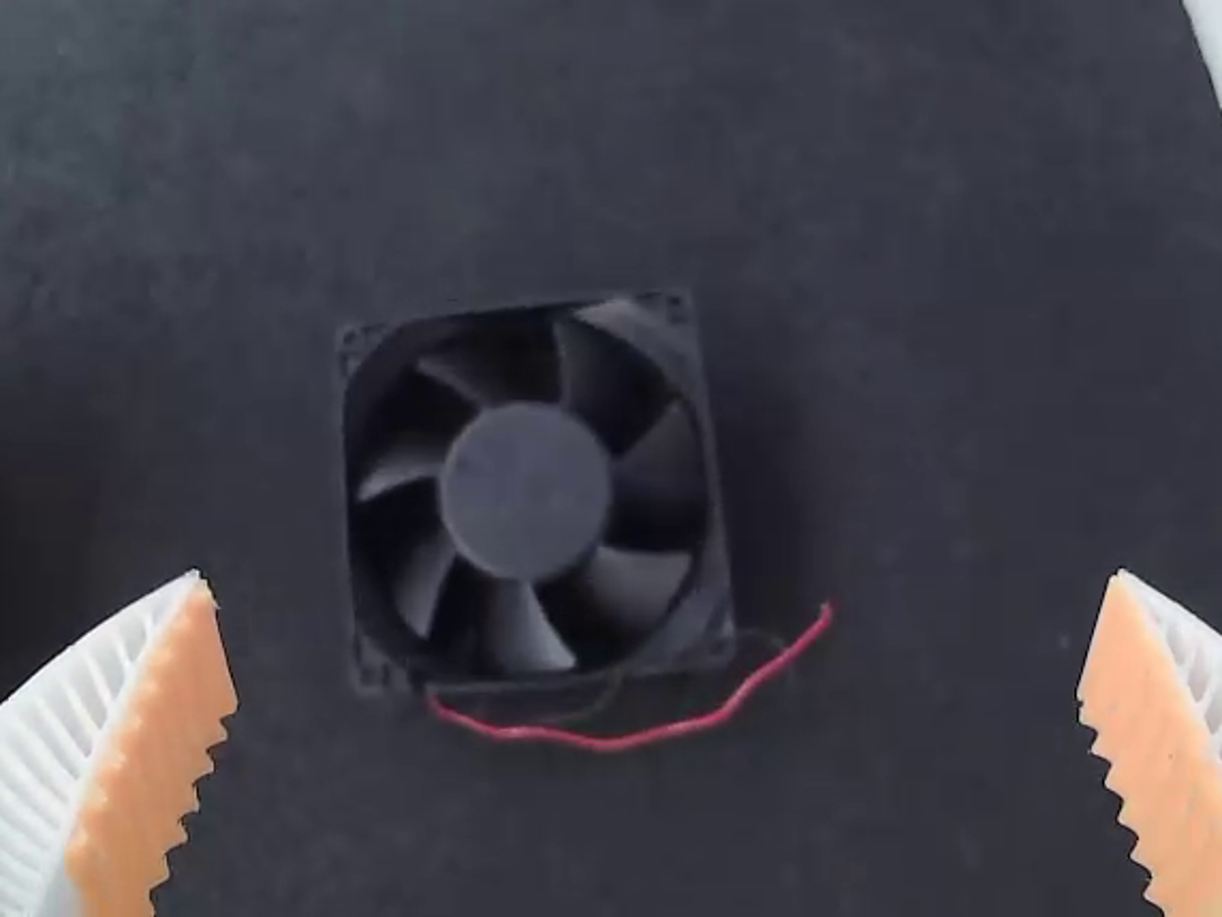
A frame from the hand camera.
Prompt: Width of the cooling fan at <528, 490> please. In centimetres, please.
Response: 9.1 centimetres, roughly.

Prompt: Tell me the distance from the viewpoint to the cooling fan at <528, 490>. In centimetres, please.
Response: That's 28.3 centimetres.

